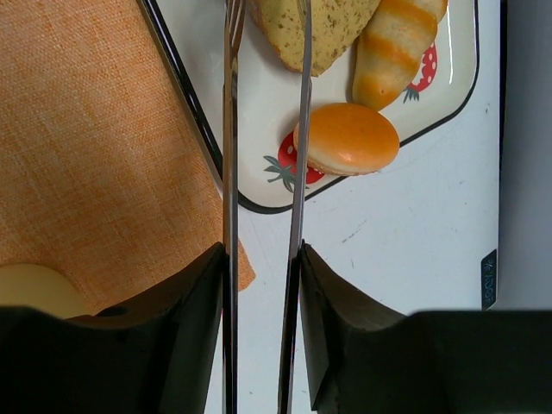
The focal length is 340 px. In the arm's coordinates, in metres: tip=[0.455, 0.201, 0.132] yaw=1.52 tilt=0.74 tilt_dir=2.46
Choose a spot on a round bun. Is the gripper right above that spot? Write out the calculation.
Round bun: pixel (354, 141)
Spot straight below the gripper: (200, 198)
Offset right in the image: about 0.100 m
Offset up in the image: about 0.036 m
Image right, in the arm's axes = (cos(yaw), sin(yaw)) = (cos(1.52), sin(1.52)) = (0.051, 0.999)
Image up, in the arm's axes = (-sin(yaw), cos(yaw)) = (-0.999, 0.051)
Move = offset right * image right + offset up * image up = 0.100 * (0.051, 0.999) + 0.036 * (-0.999, 0.051) = (-0.031, 0.102) m
New position = tip + move = (0.455, 0.201) + (-0.031, 0.102) = (0.424, 0.303) m
Distance to move = sqrt((-0.031)^2 + 0.102^2) = 0.107 m
Lined up (within 0.02 m)? 0.107 >= 0.02, so no
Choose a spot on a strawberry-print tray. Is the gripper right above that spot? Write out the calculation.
Strawberry-print tray: pixel (188, 26)
Spot straight below the gripper: (200, 198)
Offset right in the image: about 0.002 m
Offset up in the image: about 0.106 m
Image right, in the arm's axes = (cos(yaw), sin(yaw)) = (cos(1.52), sin(1.52)) = (0.051, 0.999)
Image up, in the arm's axes = (-sin(yaw), cos(yaw)) = (-0.999, 0.051)
Move = offset right * image right + offset up * image up = 0.002 * (0.051, 0.999) + 0.106 * (-0.999, 0.051) = (-0.106, 0.007) m
New position = tip + move = (0.455, 0.201) + (-0.106, 0.007) = (0.349, 0.208) m
Distance to move = sqrt((-0.106)^2 + 0.007^2) = 0.106 m
Lined up (within 0.02 m)? 0.106 >= 0.02, so no
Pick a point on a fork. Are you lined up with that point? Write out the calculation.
Fork: pixel (228, 293)
Spot straight below the gripper: (200, 198)
Offset right in the image: about -0.021 m (measured in the arm's xy plane; from this camera angle, the point appears right of the landing spot)
Offset up in the image: about -0.010 m
Image right, in the arm's axes = (cos(yaw), sin(yaw)) = (cos(1.52), sin(1.52)) = (0.051, 0.999)
Image up, in the arm's axes = (-sin(yaw), cos(yaw)) = (-0.999, 0.051)
Move = offset right * image right + offset up * image up = -0.021 * (0.051, 0.999) + (-0.010) * (-0.999, 0.051) = (0.009, -0.021) m
New position = tip + move = (0.455, 0.201) + (0.009, -0.021) = (0.464, 0.180) m
Distance to move = sqrt(0.009^2 + (-0.021)^2) = 0.023 m
Lined up (within 0.02 m)? 0.023 >= 0.02, so no
